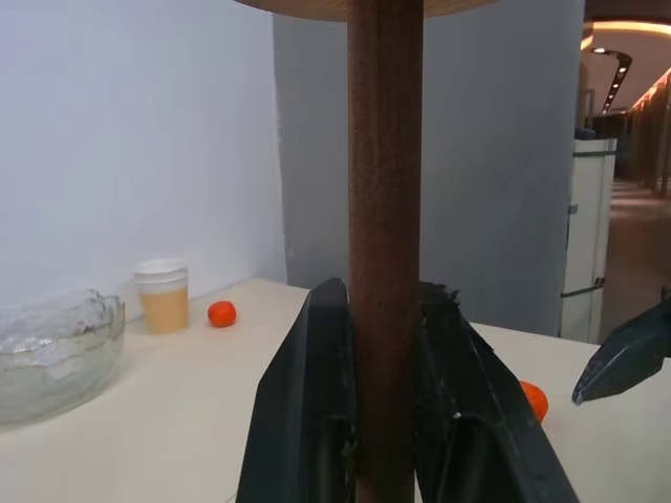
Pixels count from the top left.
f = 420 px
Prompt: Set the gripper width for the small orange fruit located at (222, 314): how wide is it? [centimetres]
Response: 4.1 centimetres

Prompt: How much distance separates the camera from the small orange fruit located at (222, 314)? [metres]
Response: 0.641 metres

